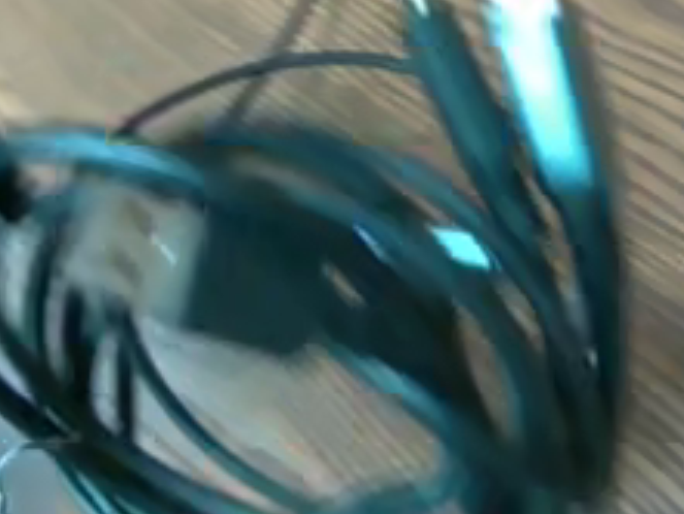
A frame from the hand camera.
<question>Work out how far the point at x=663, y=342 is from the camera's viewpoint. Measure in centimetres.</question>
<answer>22.4 cm</answer>
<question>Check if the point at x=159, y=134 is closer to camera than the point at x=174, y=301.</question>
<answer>No</answer>
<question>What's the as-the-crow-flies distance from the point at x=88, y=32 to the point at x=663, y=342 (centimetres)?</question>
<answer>33.1 cm</answer>
